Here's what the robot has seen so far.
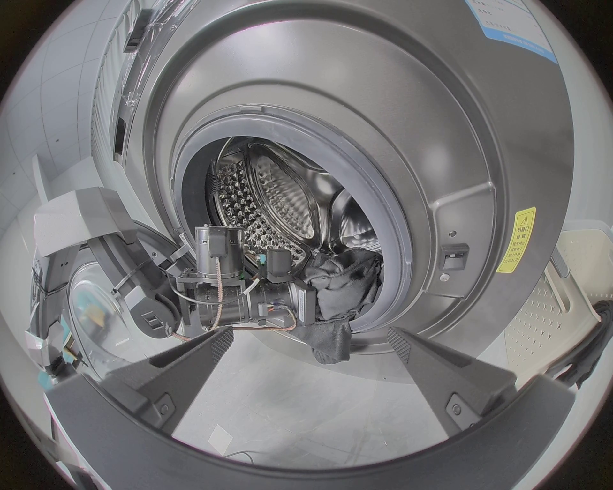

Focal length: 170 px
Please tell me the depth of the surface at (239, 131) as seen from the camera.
104 millimeters
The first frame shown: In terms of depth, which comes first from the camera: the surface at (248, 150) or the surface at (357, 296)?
the surface at (357, 296)
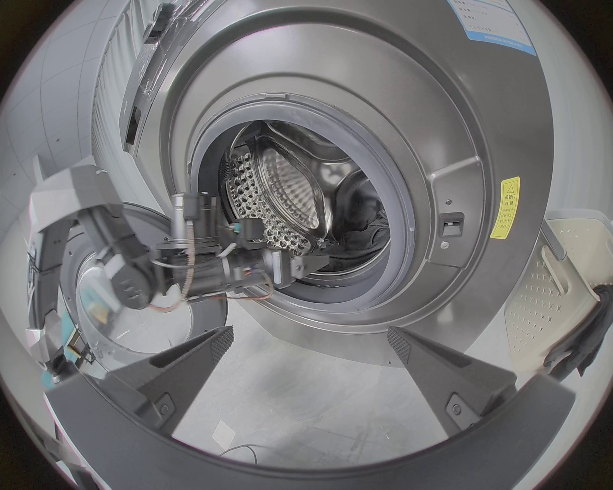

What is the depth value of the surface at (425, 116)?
77 millimeters
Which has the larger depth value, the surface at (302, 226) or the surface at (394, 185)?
the surface at (302, 226)
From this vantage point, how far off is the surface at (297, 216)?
528 millimeters
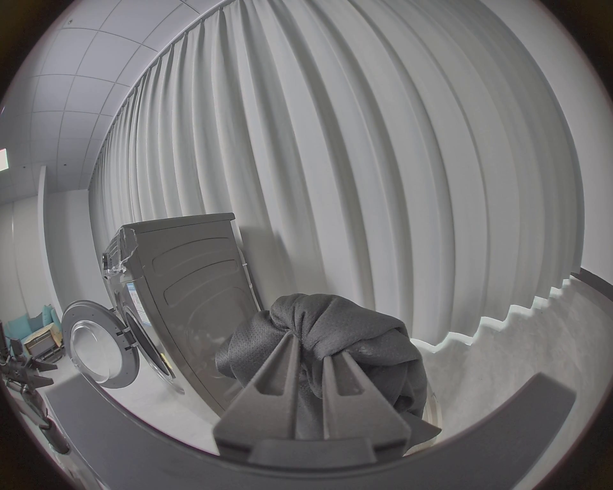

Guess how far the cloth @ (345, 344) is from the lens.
67 millimeters
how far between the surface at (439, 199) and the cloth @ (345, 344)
695 millimeters
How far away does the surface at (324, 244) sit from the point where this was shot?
734 millimeters
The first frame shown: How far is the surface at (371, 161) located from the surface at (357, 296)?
155 millimeters
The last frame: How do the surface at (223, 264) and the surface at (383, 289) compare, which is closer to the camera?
the surface at (223, 264)
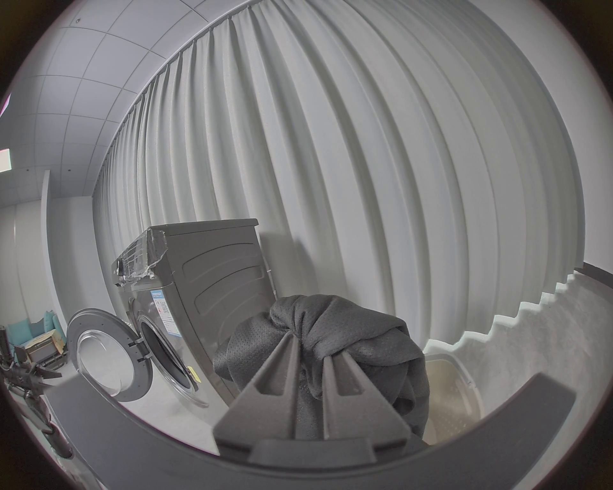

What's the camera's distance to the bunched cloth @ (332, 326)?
73 millimeters
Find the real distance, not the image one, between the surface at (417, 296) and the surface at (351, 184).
555 millimeters
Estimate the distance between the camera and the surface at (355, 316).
76 millimeters
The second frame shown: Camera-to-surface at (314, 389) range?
405 millimeters
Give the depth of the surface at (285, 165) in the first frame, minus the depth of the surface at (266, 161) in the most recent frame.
-350 millimeters
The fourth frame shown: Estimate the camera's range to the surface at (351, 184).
634 millimeters
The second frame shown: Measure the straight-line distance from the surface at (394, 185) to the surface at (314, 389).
571 millimeters
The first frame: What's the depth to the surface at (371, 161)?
89 millimeters
